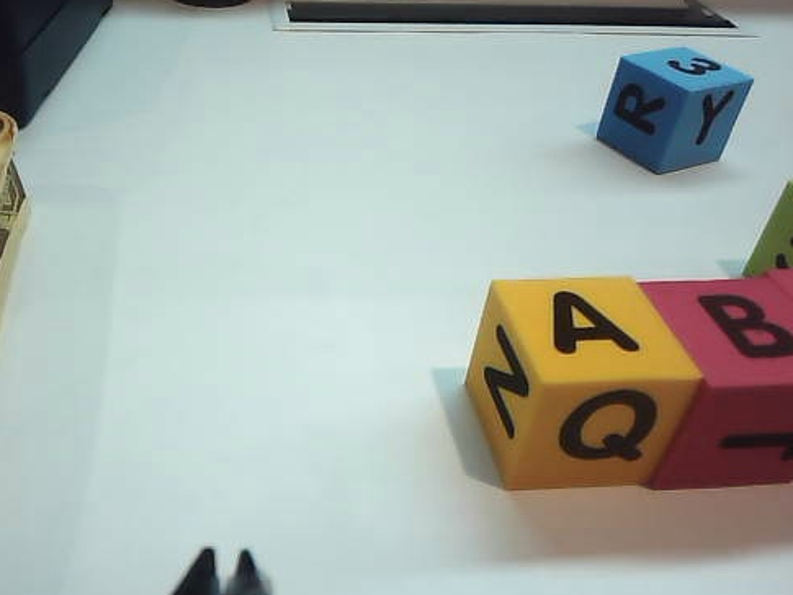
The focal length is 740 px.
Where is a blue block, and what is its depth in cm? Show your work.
Position in the image: (674, 107)
Opposite edges: (611, 83), (729, 136)
Apparent span = sqrt((729 - 611)^2 + (136 - 83)^2) = 129 px
Physical span: about 7.2 cm
Distance = focal length * physical span / apparent span = 740 * 7.2 / 129 = 41.3 cm
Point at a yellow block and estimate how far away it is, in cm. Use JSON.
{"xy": [586, 381], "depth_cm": 21.9}
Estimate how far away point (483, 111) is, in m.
0.48
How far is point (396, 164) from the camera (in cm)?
41.9
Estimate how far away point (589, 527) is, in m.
0.24
